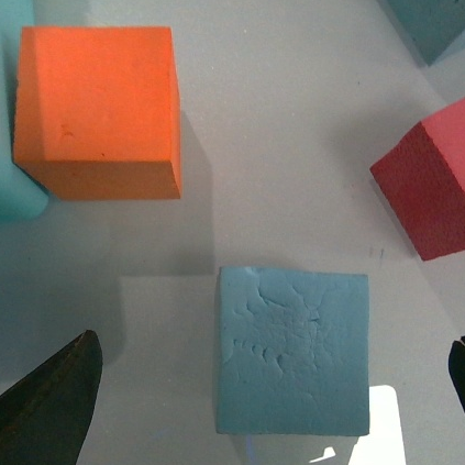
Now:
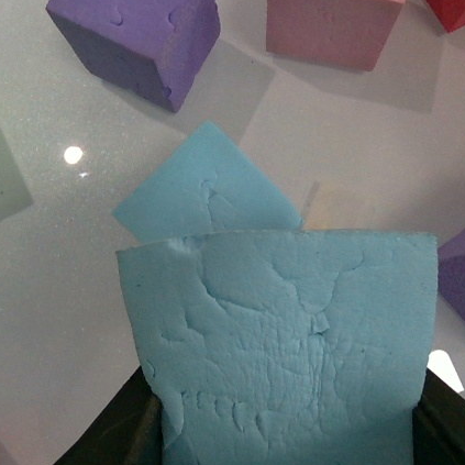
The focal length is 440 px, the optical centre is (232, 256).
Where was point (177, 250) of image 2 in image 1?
moved
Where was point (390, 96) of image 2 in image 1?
out of view
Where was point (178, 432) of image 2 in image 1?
moved
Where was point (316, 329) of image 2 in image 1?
moved
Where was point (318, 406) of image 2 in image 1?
moved
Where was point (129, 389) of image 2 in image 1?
on the gripper
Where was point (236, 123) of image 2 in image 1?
out of view
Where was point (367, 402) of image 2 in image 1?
moved
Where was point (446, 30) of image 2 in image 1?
out of view
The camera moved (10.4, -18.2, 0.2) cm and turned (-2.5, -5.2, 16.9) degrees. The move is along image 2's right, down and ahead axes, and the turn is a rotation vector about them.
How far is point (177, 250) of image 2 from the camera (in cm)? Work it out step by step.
Match in image 1: it moved, so can't triangulate
Depth by eye ≈ 7.7 cm
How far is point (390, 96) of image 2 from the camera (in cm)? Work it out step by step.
Match in image 1: out of view, so can't triangulate
Depth by eye ≈ 24.6 cm
